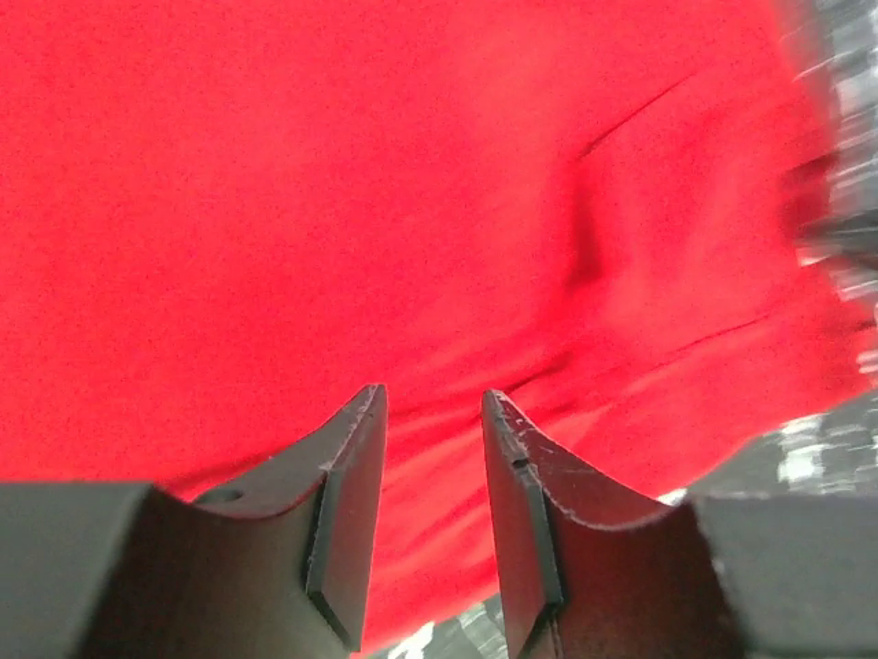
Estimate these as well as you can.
With respect to the fingers, the red t-shirt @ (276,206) is located on the left.
The forward offset of the red t-shirt from the gripper's fingertips along the gripper's axis is 5.4 inches.
